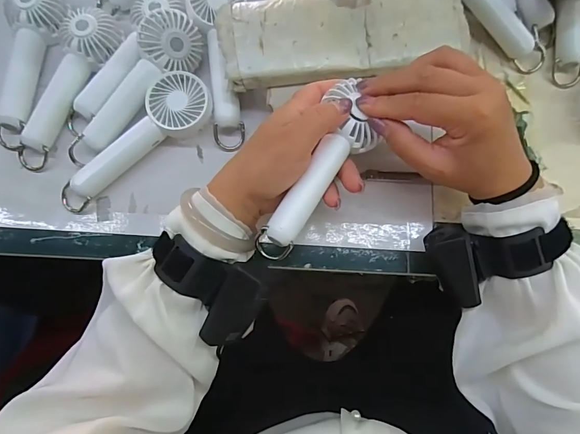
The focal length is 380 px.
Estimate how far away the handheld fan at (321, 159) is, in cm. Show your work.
Opposite edges: (360, 79), (277, 260)
Physical span ≈ 15.6 cm
Span in pixels = sqrt((360 - 277)^2 + (260 - 79)^2) = 199 px
Depth = focal length * physical span / span in pixels = 380 * 15.6 / 199 = 29.8 cm
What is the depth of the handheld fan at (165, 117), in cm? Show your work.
Opposite edges: (71, 212), (202, 82)
Physical span ≈ 17.1 cm
Span in pixels = sqrt((202 - 71)^2 + (212 - 82)^2) = 185 px
Depth = focal length * physical span / span in pixels = 380 * 17.1 / 185 = 35.1 cm
